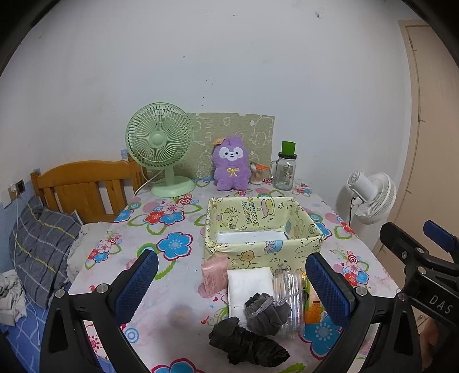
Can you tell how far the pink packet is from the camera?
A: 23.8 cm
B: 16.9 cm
A

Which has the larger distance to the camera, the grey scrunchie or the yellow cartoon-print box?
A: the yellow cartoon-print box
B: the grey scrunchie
A

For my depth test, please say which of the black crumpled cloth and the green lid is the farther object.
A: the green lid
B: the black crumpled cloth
A

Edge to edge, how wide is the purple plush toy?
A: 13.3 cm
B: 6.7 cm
A

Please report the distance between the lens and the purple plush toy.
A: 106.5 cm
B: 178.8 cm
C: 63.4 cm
C

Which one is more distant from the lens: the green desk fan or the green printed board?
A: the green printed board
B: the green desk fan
A

